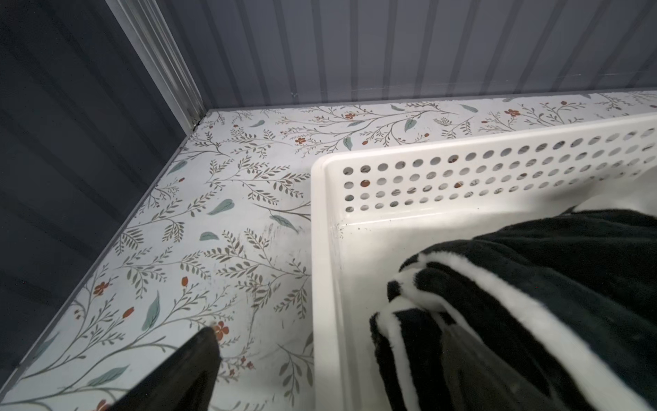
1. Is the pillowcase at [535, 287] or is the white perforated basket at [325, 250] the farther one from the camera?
The white perforated basket.
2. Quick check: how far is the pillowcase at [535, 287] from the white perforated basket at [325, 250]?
10.0 centimetres.
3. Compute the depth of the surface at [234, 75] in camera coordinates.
42.7 centimetres.
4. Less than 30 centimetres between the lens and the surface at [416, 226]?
Yes.
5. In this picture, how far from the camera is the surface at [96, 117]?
30.1 centimetres.
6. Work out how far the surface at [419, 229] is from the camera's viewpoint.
23.7 centimetres.
